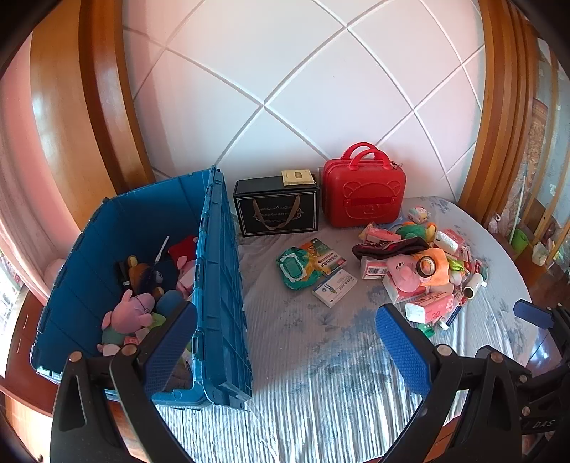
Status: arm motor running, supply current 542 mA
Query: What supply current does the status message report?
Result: The status message reports a supply current of 542 mA.
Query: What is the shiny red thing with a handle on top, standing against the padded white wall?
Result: A small carrying case
Query: What's the depth to the black gift box at (276, 210)? No need to be exact.
Result: Estimated at 29 inches.
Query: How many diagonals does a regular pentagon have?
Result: A regular pentagon has five diagonals.
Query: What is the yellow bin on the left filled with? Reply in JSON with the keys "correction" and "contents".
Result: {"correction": "The bin on the left is dark teal blue, not yellow.", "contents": "soft toys"}
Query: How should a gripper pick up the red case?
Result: Grip it by the handle on top and lift it straight up so it doesn't tip.
